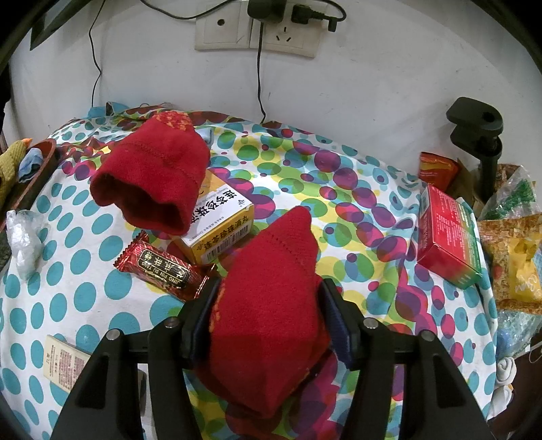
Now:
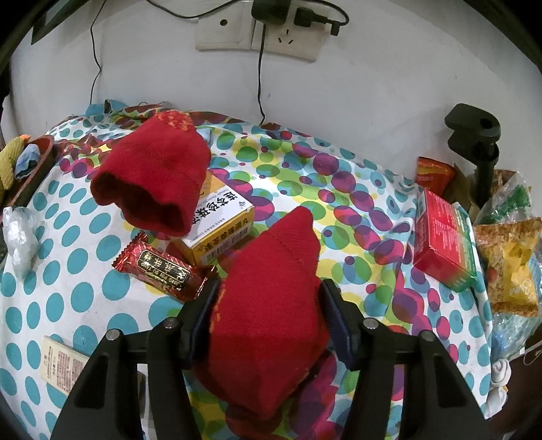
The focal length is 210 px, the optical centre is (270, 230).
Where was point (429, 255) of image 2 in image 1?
[433, 251]
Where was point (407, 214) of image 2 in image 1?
[410, 210]
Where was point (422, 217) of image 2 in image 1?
[426, 213]
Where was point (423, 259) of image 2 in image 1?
[427, 256]
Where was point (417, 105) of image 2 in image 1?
[418, 99]
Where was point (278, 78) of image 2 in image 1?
[278, 77]
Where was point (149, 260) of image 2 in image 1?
moved
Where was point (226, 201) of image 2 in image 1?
moved
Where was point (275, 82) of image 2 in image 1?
[275, 81]
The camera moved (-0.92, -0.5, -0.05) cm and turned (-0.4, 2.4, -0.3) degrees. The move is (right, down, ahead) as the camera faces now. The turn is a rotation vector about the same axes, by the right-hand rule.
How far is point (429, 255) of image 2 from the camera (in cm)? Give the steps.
Same point in image 1: (433, 251)
Lens distortion: too large to triangulate
Depth ≈ 15.4 cm
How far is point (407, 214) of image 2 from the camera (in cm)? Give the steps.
Same point in image 1: (410, 210)
Lens distortion: too large to triangulate
Depth ≈ 21.1 cm
